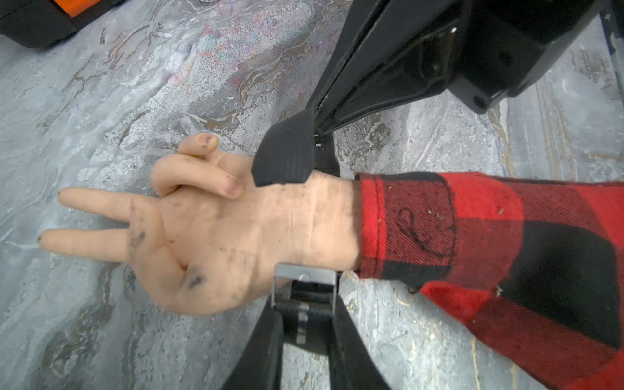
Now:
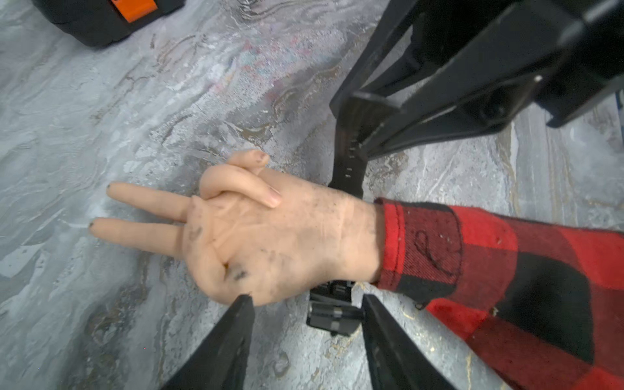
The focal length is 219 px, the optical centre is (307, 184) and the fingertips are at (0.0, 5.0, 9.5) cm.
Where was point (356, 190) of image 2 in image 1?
[328, 166]
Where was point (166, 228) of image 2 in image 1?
[118, 233]
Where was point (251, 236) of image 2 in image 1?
[211, 234]
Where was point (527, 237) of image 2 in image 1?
[536, 202]
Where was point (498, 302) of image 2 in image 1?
[502, 281]
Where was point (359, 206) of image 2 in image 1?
[334, 186]
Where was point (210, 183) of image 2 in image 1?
[159, 177]
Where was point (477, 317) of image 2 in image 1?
[479, 299]
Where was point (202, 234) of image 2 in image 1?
[146, 239]
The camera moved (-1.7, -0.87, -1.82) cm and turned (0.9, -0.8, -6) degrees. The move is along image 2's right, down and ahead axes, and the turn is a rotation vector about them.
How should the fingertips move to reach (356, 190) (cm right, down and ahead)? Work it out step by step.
Same point in image 1: (328, 166)
Lens distortion: small
With the camera's turn undone = (328, 166) rotated by (-0.9, 0.8, 6) degrees = (333, 172)
Parallax in x = 333 − 356 = -23 px
Pixels from centre = 333 − 307 = 26 px
Depth = (focal length × move right − pixels from centre × move ahead) ÷ parallax = (219 × (-1.7) − 26 × (-1.82)) ÷ (-23) = (-372.3 − (-47.32)) ÷ (-23) = -324.98 ÷ (-23) = 14.1 cm
Right of the camera = (x − centre x) × depth ÷ focal length = (356 − 307) × 14.1 ÷ 219 = 3.2 cm
Down from the camera = (y − centre y) × depth ÷ focal length = (190 − 184) × 14.1 ÷ 219 = 0.4 cm
From the fingertips = (right, down, depth) − fingertips = (3.2, 0.4, 14.1) − (0.0, 5.0, 9.5) = (3.2, -4.6, 4.6) cm
Would closing now pinch that exact spot? no
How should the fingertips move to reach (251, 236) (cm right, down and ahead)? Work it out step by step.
Same point in image 1: (211, 234)
Lens distortion: small
With the camera's turn undone = (211, 234) rotated by (-0.9, 0.8, 6) degrees = (209, 227)
Parallax in x = 209 − 251 = -42 px
Pixels from centre = 209 − 307 = -98 px
Depth = (focal length × move right − pixels from centre × move ahead) ÷ parallax = (219 × (-1.7) − (-98) × (-1.82)) ÷ (-42) = (-372.3 − 178.36) ÷ (-42) = -550.66 ÷ (-42) = 13.1 cm
Right of the camera ≈ -3.3 cm
Down from the camera ≈ 2.9 cm
From the fingertips = (right, down, depth) − fingertips = (-3.3, 2.9, 13.1) − (0.0, 5.0, 9.5) = (-3.3, -2.1, 3.6) cm
Would closing now pinch that exact spot? no
